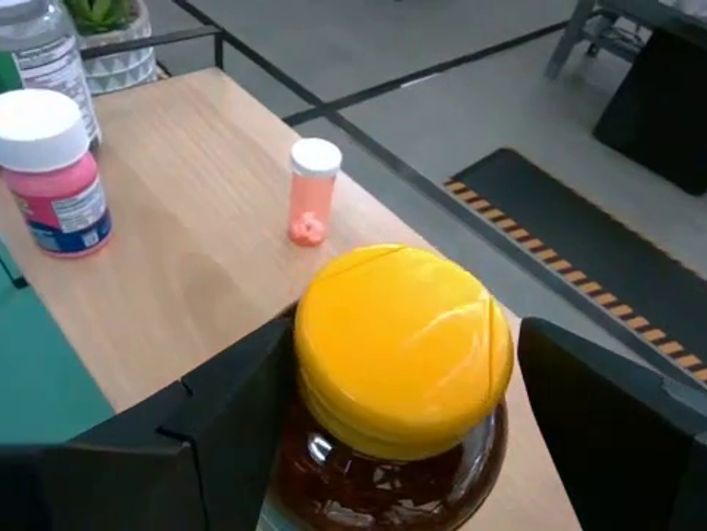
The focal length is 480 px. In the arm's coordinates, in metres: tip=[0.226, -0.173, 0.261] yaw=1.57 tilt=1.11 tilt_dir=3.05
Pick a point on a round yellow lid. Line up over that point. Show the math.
Round yellow lid: at (404, 342)
Going straight down, the gripper lands at: (418, 346)
Gap right in the picture: about -0.007 m
Gap up in the picture: about -0.011 m
Picture right, in the arm's axes = (cos(yaw), sin(yaw)) = (cos(1.57), sin(1.57)) = (0.001, 1.000)
Picture up, in the arm's axes = (-sin(yaw), cos(yaw)) = (-1.000, 0.001)
Move = gap right * picture right + gap up * picture up = -0.007 * (0.001, 1.000) + (-0.011) * (-1.000, 0.001) = (0.011, -0.007) m
New position = tip + move = (0.226, -0.173) + (0.011, -0.007) = (0.237, -0.180) m
Distance to move = sqrt(0.011^2 + (-0.007)^2) = 0.013 m
Lined up before moving (within 0.02 m)? 0.013 < 0.02, so yes
